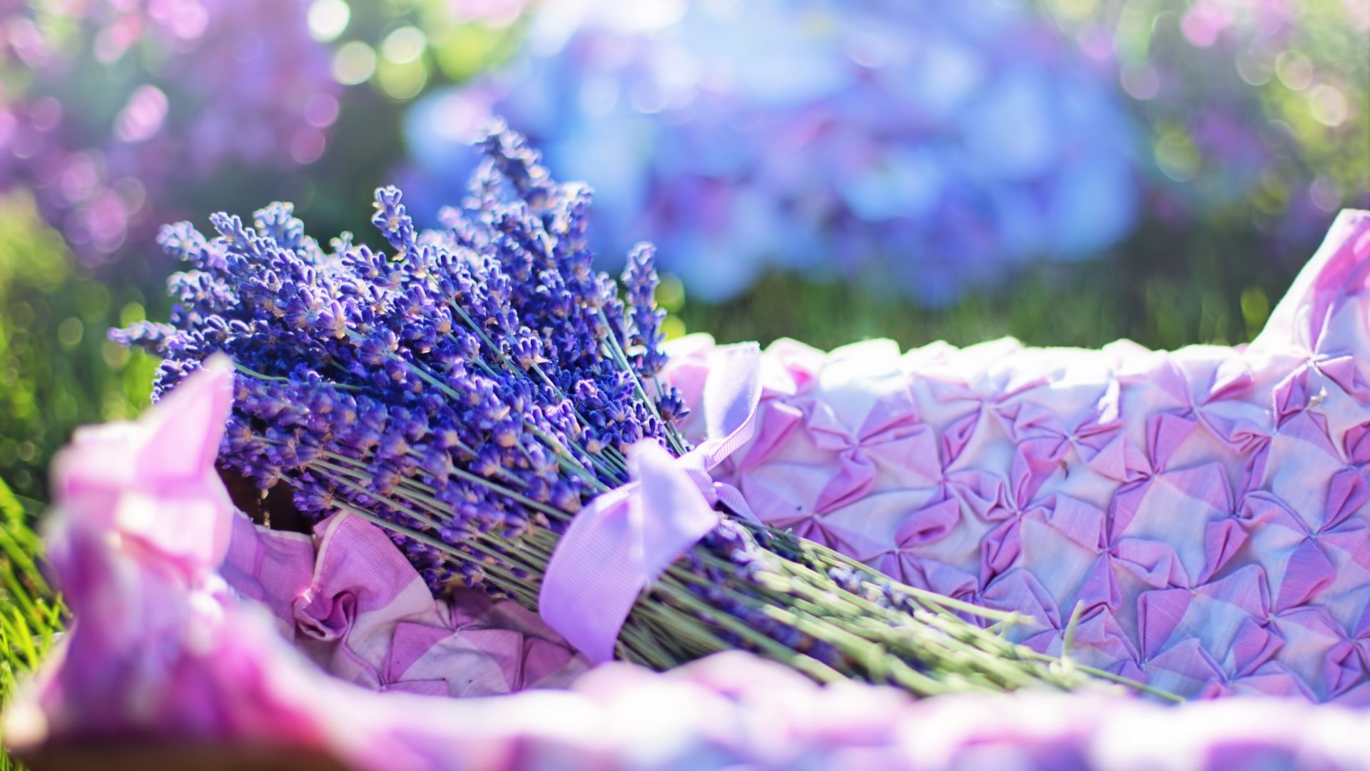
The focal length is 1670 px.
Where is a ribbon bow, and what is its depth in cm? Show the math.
Pixel: (651, 513)
Endpoints: (561, 634), (758, 349)
Size in pixels = sqrt((758 - 561)^2 + (634 - 349)^2) = 346 px
Actual size ≈ 10.4 cm
Distance = focal length * actual size / size in pixels = 1670 * 10.4 / 346 = 50.2 cm
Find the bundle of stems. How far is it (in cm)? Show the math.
Pixel: (526, 430)
Endpoints: (163, 230), (1109, 677)
Size in pixels = sqrt((1109 - 163)^2 + (677 - 230)^2) = 1046 px
Actual size ≈ 32.9 cm
Distance = focal length * actual size / size in pixels = 1670 * 32.9 / 1046 = 52.5 cm
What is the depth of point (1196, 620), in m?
0.576
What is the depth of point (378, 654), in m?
0.555
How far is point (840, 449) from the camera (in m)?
0.613
